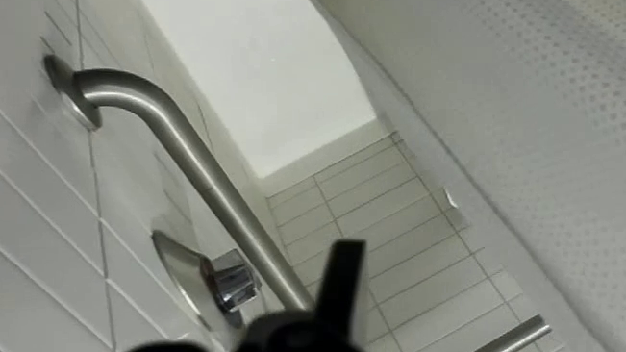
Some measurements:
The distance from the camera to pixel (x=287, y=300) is 0.974 meters.
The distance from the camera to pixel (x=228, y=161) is 1.604 meters.
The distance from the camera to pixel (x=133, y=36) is 1.276 meters.
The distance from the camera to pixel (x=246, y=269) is 0.809 meters.
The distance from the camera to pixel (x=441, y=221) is 1.593 meters.
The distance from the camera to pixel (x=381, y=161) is 1.826 meters.
